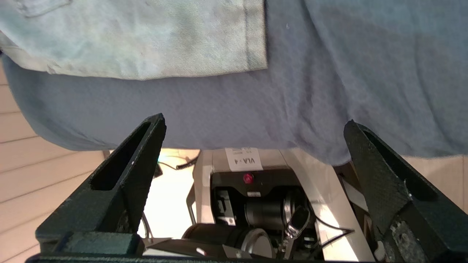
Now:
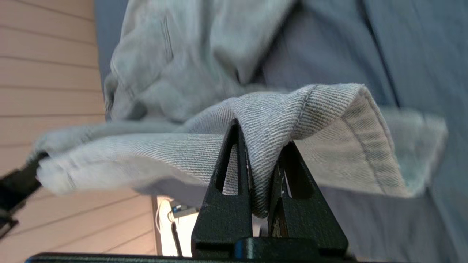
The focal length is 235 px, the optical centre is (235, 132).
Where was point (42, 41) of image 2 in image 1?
out of view
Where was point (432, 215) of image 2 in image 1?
[321, 52]
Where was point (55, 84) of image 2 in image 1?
out of view
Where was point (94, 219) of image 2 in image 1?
[39, 198]
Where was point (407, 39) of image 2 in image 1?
out of view
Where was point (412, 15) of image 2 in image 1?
out of view
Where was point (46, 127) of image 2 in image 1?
out of view
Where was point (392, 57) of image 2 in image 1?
out of view
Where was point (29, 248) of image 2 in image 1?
out of view
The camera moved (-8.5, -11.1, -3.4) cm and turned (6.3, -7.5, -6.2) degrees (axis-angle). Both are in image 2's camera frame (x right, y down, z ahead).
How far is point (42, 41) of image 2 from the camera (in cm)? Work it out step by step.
Same point in image 1: out of view, so can't triangulate
Depth by eye ≈ 100.9 cm
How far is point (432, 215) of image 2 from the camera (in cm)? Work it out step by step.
Same point in image 1: (321, 52)
Lens distortion: small
With the camera's turn undone = (321, 52) rotated by (-6.3, 7.5, 6.2) degrees = (362, 88)
Shift in y = 88 - 215 = -127 px
Pixels from centre = 88 - 132 = -44 px
Depth = (focal length × move down - pixels from centre × move ahead) / shift = (235 × (-11.1) - (-44) × (-3.4)) / (-127) = (-2608.5 - 149.6) / (-127) = -2758.1 / (-127) = 21.7 cm
